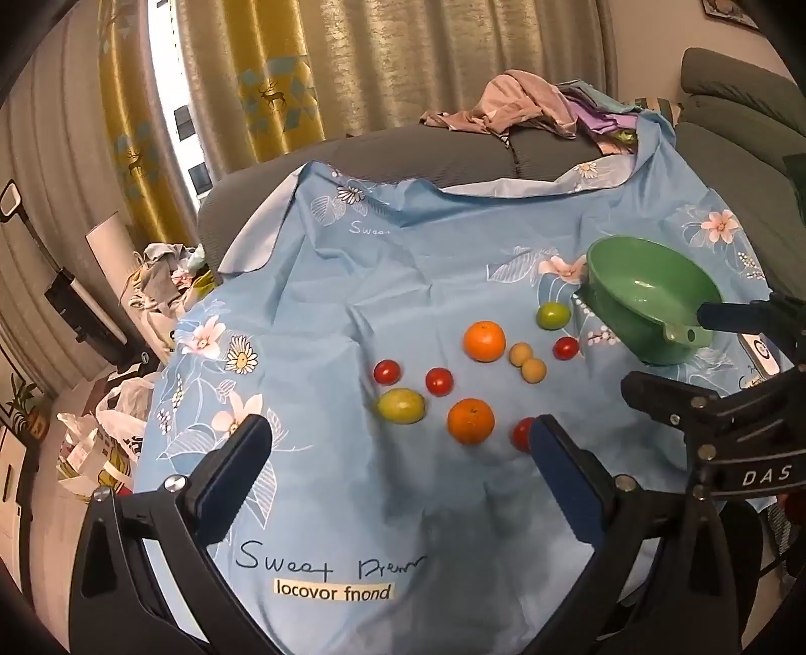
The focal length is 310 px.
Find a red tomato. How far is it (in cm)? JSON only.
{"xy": [438, 381], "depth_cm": 30.2}
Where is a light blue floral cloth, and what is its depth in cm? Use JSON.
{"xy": [373, 537], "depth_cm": 20.3}
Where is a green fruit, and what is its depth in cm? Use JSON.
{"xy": [398, 405], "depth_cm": 27.6}
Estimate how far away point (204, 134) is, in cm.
67.8
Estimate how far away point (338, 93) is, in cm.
79.8
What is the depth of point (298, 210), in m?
0.57
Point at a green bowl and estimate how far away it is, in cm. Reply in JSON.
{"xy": [648, 292], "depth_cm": 35.4}
